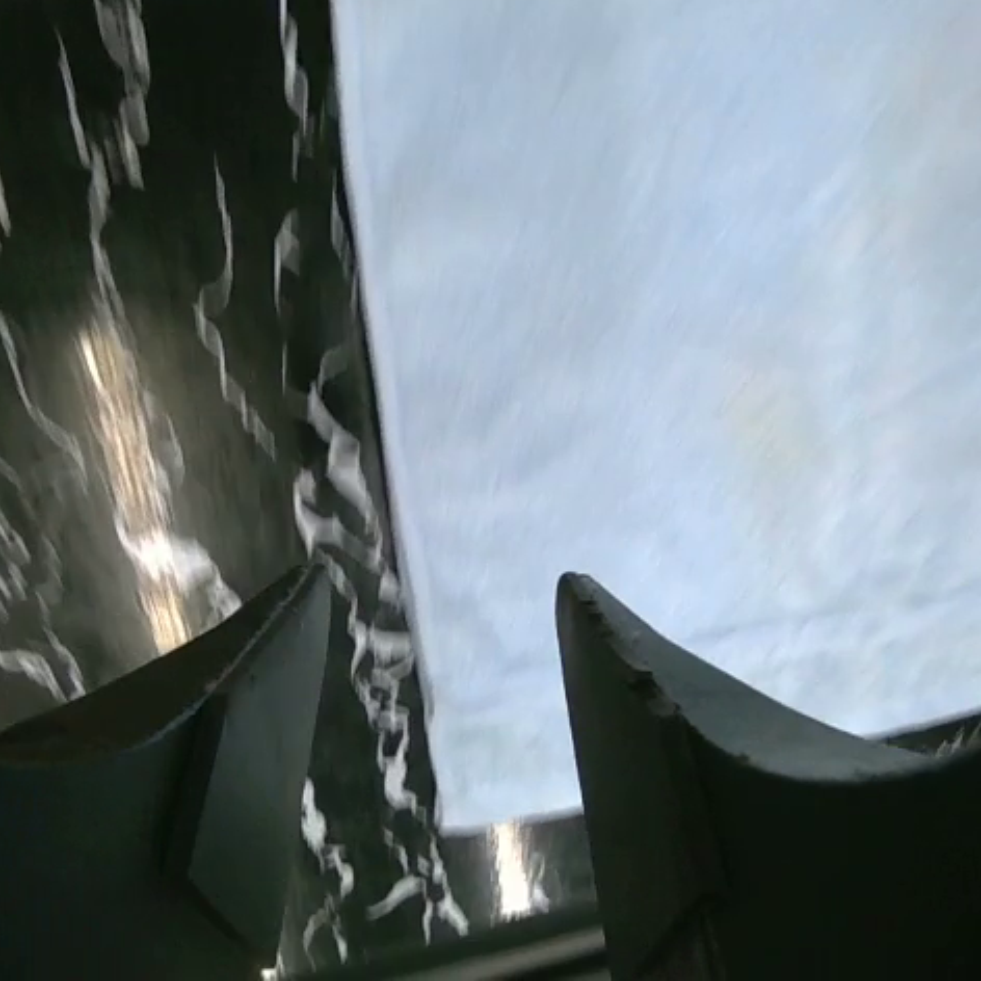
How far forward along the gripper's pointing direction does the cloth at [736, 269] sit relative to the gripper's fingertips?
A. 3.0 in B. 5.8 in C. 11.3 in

B.

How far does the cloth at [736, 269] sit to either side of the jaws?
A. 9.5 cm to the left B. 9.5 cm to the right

B.

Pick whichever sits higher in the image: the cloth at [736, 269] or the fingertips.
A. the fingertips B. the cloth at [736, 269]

B.

